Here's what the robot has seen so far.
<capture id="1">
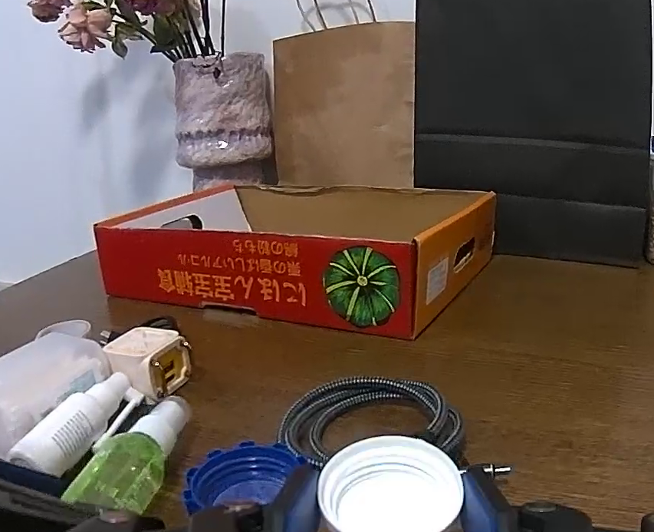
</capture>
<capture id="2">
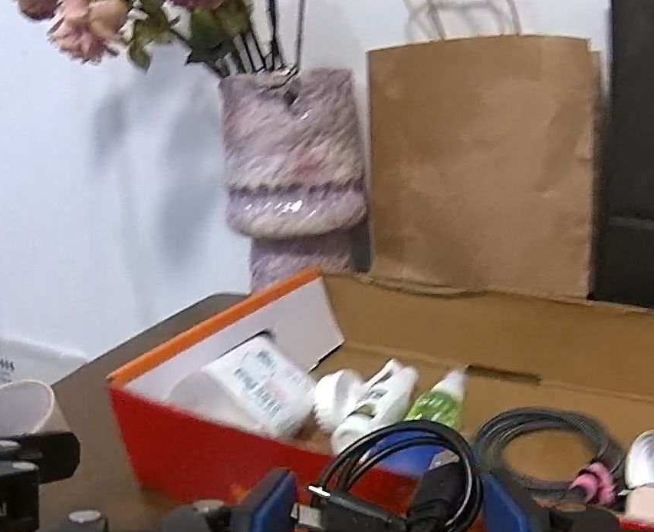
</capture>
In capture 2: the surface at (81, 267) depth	86.5 centimeters
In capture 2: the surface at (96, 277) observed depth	85.3 centimeters
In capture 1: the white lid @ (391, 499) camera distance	13.6 centimeters
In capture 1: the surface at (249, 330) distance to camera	43.6 centimeters
